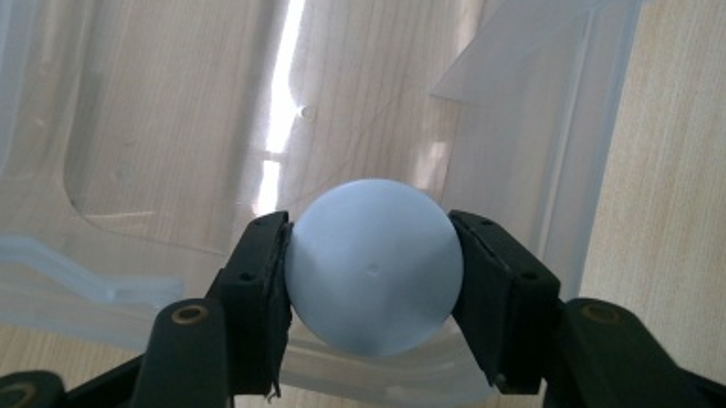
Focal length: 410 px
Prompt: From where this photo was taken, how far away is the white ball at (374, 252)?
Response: 3 inches.

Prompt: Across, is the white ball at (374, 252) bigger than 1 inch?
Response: Yes.

